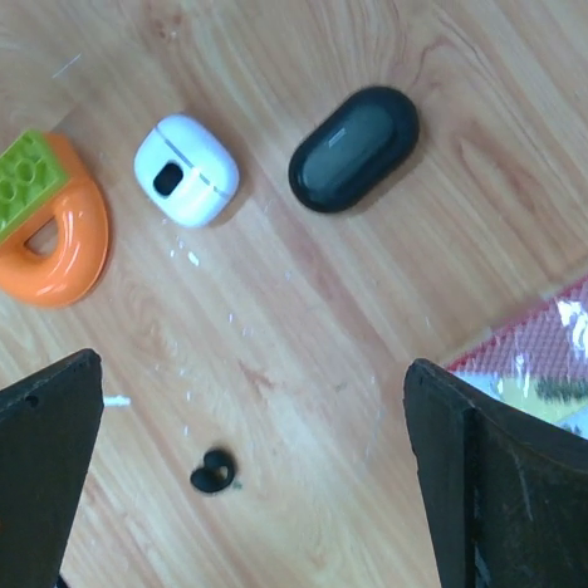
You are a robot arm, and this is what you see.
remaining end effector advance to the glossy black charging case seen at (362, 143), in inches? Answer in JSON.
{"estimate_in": 4.9}
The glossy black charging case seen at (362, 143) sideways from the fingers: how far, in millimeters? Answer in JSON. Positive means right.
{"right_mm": 45}
